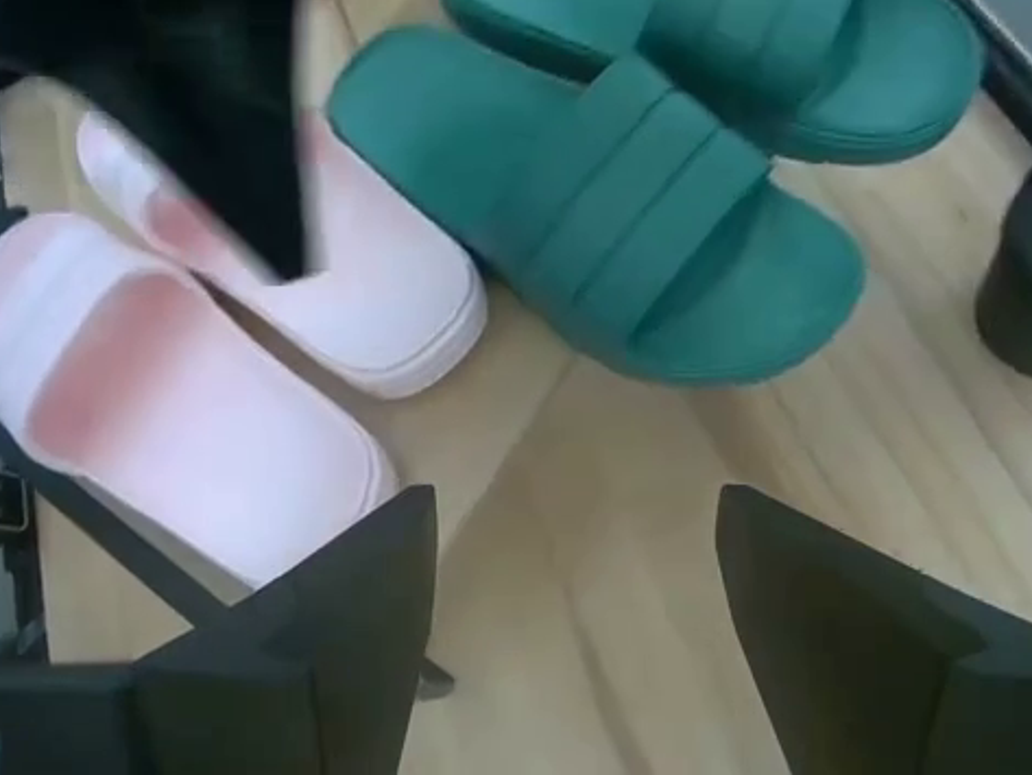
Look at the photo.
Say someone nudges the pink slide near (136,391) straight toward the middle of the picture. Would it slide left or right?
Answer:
Right
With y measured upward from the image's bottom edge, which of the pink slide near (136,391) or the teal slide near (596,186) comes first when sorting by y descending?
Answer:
The teal slide
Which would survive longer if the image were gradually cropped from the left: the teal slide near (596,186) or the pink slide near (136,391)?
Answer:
The teal slide
